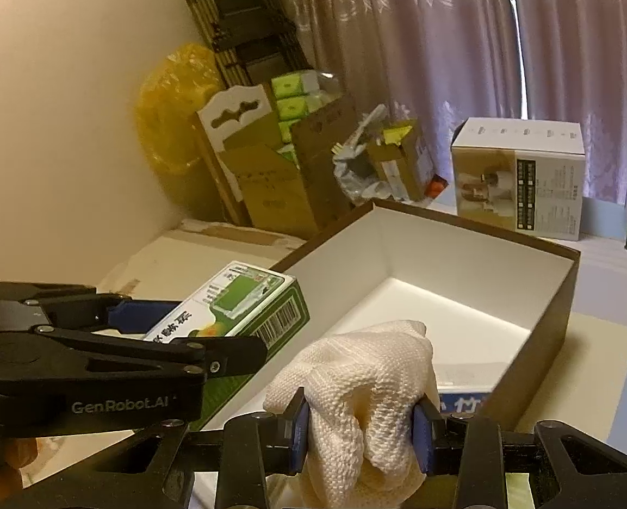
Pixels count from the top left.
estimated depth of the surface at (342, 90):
1.35 metres
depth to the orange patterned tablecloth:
Not visible
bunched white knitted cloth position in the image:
(367, 392)
